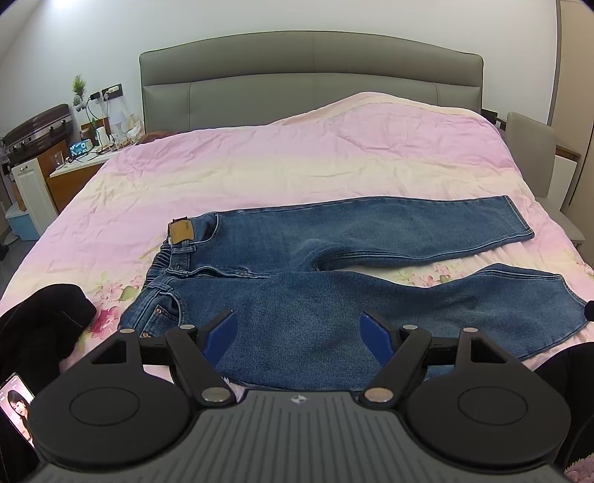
camera-to-point at [507, 112] distance: 123 cm.
the point at [344, 355] depth: 37 cm.
the point at [258, 92] observed depth: 119 cm.
distance from camera to the point at [409, 197]: 69 cm.
Distance (the point at [507, 112], the point at [344, 355]): 184 cm.
lens-to-point at [390, 160] distance: 86 cm.
